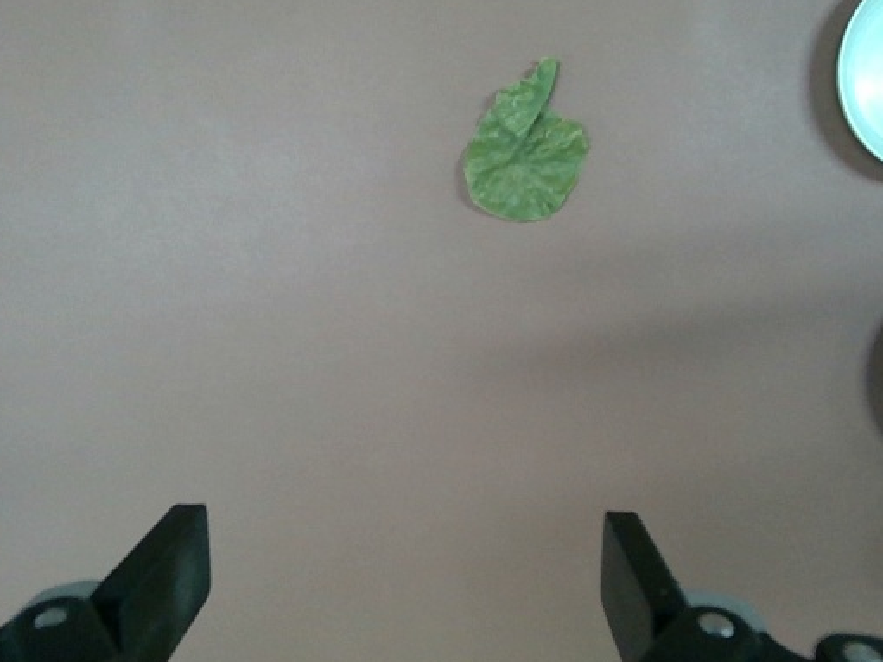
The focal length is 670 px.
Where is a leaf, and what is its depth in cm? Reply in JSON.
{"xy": [522, 166], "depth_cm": 62.4}
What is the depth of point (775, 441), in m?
0.66
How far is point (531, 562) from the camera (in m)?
0.66
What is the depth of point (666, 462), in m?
0.66
